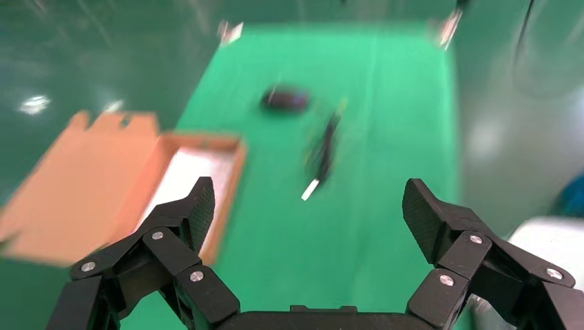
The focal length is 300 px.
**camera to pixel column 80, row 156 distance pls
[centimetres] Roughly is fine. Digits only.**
62

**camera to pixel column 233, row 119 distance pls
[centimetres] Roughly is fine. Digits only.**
64

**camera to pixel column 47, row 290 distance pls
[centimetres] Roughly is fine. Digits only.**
51

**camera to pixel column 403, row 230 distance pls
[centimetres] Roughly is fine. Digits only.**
47

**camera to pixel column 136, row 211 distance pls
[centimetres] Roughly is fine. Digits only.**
55

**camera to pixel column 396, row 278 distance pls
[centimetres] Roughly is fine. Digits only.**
43

